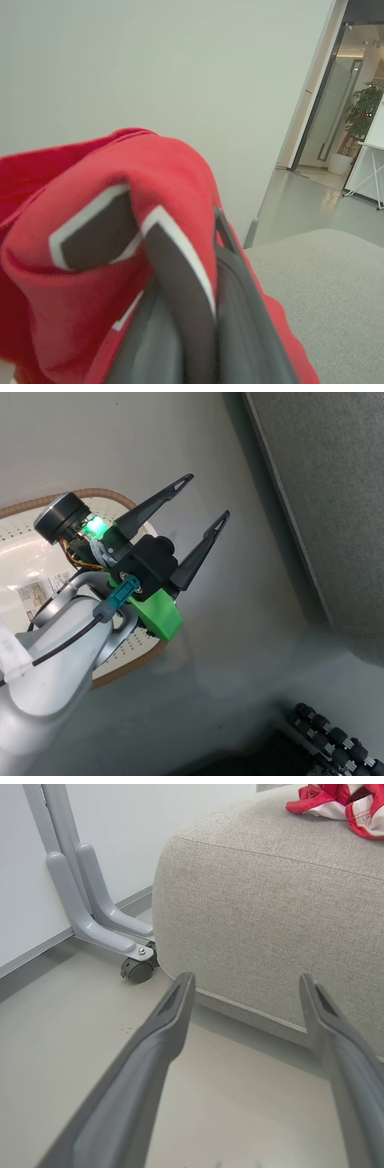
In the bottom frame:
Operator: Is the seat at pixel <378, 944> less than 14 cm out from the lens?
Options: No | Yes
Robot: No
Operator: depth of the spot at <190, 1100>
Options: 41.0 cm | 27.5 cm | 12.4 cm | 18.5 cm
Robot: 41.0 cm
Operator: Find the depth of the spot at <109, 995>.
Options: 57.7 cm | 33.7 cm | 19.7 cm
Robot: 57.7 cm
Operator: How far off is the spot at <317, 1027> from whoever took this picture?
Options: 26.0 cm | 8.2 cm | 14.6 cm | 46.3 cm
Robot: 8.2 cm
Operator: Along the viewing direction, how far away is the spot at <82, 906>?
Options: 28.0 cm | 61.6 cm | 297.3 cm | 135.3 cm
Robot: 61.6 cm
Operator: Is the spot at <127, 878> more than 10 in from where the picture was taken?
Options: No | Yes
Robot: Yes
